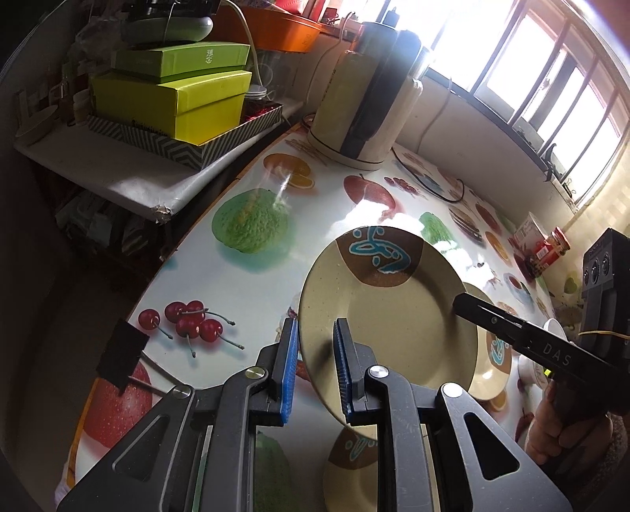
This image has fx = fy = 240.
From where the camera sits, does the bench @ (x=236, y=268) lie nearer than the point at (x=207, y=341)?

No

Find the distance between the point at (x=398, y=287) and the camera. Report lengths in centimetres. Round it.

16

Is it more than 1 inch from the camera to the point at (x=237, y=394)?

Yes

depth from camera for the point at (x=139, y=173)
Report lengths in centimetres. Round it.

23

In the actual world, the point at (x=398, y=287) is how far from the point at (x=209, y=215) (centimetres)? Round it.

19

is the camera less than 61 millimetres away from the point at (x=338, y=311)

No

